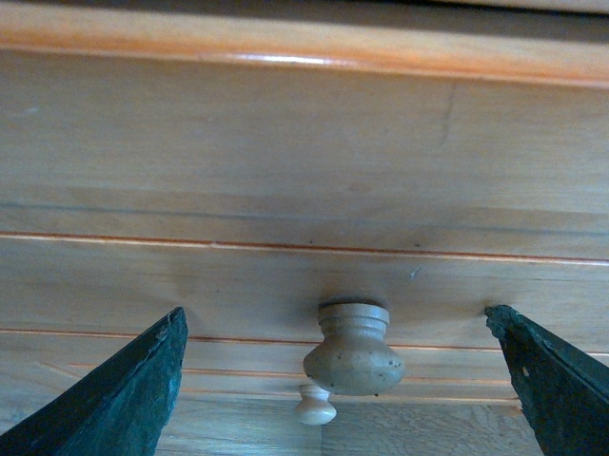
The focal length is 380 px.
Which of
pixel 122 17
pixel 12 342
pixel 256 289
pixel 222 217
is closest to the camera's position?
pixel 122 17

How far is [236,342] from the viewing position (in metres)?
0.133

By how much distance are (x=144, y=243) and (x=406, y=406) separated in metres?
0.401

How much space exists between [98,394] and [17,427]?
0.47 inches

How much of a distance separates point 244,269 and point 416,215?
1.49 inches

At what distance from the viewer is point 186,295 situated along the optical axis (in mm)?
96

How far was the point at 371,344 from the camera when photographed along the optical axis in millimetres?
88

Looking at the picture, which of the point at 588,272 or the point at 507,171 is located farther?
the point at 588,272

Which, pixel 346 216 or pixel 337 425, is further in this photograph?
pixel 337 425

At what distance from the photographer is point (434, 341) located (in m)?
0.124

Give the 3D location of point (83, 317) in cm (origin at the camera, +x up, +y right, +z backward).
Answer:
(-2.5, -6.6, -11.2)

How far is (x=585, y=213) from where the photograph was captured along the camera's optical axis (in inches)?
2.47

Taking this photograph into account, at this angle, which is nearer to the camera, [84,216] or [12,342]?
[84,216]

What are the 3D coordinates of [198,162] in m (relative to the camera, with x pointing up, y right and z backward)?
(0.010, -0.016, -0.057)

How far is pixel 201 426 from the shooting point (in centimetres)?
38.6

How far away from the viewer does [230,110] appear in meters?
0.051

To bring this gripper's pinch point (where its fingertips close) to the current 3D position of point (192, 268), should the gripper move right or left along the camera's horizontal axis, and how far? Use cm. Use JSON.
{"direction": "left", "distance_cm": 3.2}

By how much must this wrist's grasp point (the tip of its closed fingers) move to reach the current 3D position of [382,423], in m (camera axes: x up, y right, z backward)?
(-0.177, 0.073, -0.293)

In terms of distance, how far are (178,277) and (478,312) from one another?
0.078 m

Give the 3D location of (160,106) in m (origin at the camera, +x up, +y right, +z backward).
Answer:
(0.017, -0.019, -0.051)

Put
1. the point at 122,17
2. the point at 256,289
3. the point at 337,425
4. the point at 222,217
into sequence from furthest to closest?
the point at 337,425
the point at 256,289
the point at 222,217
the point at 122,17

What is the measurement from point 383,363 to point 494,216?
0.043 metres

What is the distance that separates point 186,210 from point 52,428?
0.042m

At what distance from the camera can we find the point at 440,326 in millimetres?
112

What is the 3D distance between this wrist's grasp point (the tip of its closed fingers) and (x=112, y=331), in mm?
75

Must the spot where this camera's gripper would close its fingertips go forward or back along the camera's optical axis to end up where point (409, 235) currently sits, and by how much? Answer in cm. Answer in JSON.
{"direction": "back", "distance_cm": 3.2}

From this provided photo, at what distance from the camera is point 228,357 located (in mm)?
153
